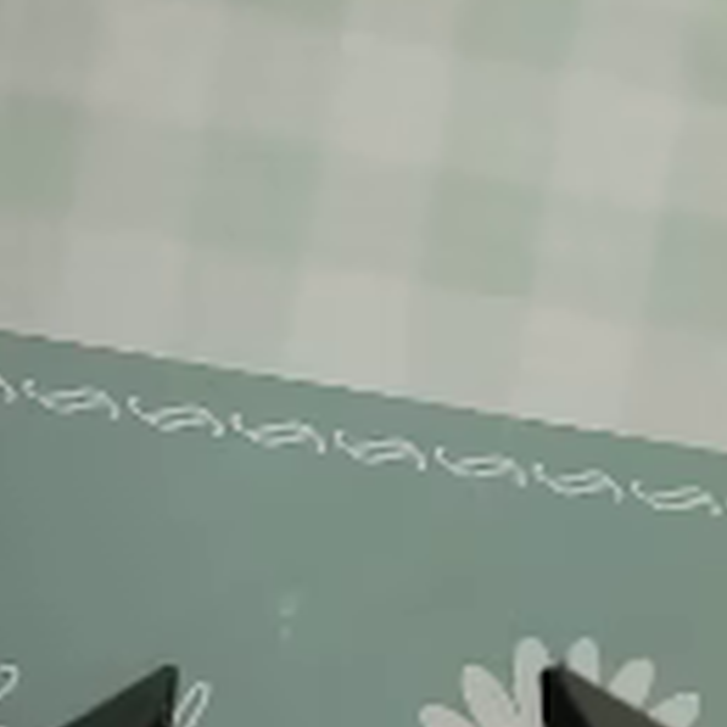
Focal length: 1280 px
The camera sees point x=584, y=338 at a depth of 45.0 cm.
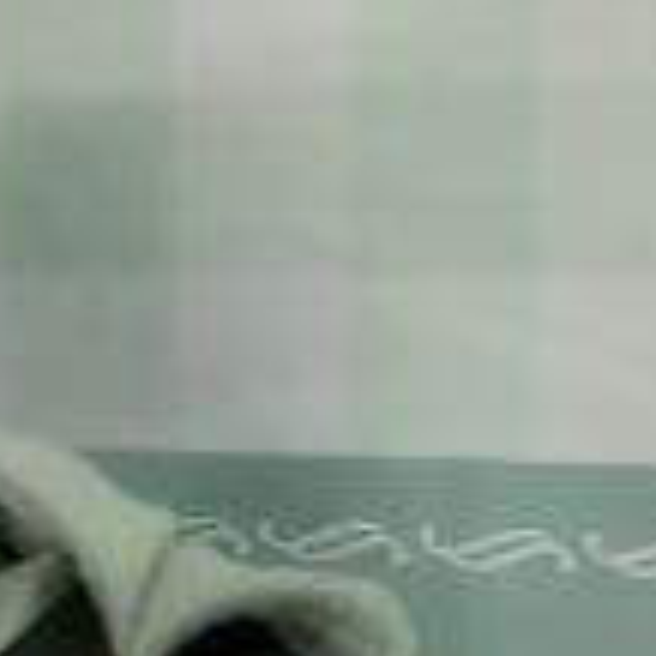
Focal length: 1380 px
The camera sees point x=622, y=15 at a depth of 29.9 cm.
